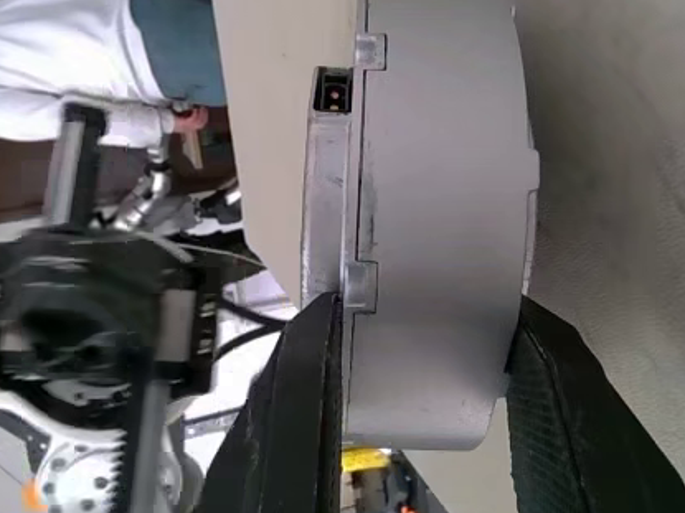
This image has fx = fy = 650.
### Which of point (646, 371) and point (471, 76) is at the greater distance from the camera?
Point (646, 371).

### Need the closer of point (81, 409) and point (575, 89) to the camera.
Going with point (575, 89).

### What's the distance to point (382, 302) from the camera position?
It's roughly 8.6 centimetres from the lens.

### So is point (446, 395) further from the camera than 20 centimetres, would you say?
No

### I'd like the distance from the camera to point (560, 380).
Close to 7.6 centimetres.

